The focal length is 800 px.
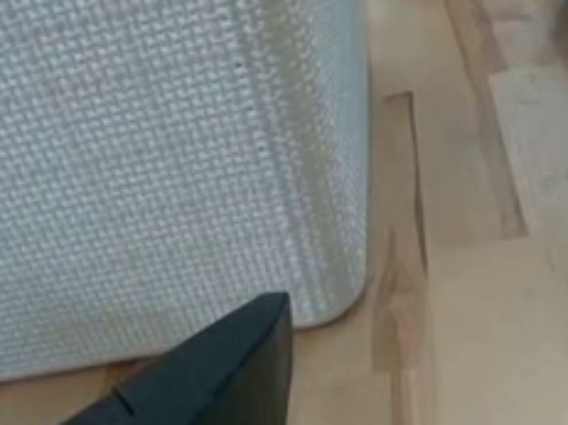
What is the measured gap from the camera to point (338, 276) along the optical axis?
315 mm

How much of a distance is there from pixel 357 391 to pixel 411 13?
1.171 feet

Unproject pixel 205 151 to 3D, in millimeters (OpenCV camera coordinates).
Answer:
(-26, -21, 281)

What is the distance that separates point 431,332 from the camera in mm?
296

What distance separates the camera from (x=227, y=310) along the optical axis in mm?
324

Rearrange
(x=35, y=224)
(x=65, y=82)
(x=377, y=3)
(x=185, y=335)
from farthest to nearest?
(x=377, y=3), (x=185, y=335), (x=35, y=224), (x=65, y=82)

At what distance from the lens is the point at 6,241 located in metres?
0.311

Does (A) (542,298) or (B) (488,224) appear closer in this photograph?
(A) (542,298)

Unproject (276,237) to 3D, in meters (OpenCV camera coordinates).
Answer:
(-0.002, 0.009, 0.301)

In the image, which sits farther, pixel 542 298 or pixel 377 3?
pixel 377 3

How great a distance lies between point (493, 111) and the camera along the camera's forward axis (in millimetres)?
417

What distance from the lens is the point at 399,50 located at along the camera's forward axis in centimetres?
51.8

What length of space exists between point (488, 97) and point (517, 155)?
6.7cm

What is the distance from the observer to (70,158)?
28.7cm

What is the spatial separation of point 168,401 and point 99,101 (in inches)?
8.29

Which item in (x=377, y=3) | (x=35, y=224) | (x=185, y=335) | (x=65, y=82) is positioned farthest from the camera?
(x=377, y=3)

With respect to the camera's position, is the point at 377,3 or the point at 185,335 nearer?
the point at 185,335

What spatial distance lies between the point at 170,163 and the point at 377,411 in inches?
4.39

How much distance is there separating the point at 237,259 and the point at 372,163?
12.5 cm

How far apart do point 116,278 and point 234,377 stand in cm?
24.5

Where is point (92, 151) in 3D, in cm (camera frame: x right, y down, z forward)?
(-6.5, -2.1, 28.4)

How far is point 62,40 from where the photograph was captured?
10.27 inches

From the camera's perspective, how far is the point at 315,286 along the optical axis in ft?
1.030
